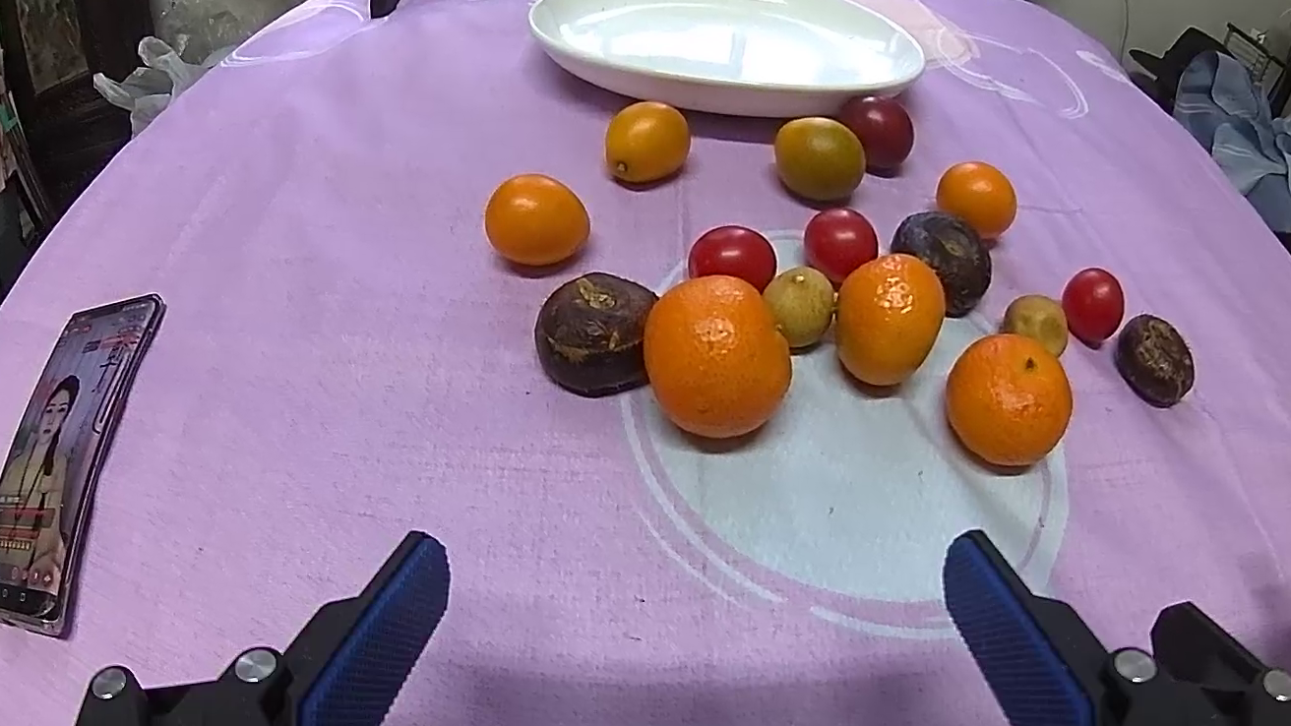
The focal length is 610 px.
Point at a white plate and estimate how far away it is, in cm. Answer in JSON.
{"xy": [744, 44], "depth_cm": 37.6}
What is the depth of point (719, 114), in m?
0.308
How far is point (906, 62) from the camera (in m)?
0.340
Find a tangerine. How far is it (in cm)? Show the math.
Position in the image: (716, 359)
Endpoints: (678, 284), (751, 431)
Size in the image = sqrt((751 - 678)^2 + (431 - 284)^2) = 164 px
Real size: about 4.5 cm
Distance = focal length * real size / size in the image = 610 * 4.5 / 164 = 16.7 cm
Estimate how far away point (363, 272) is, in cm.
21.4
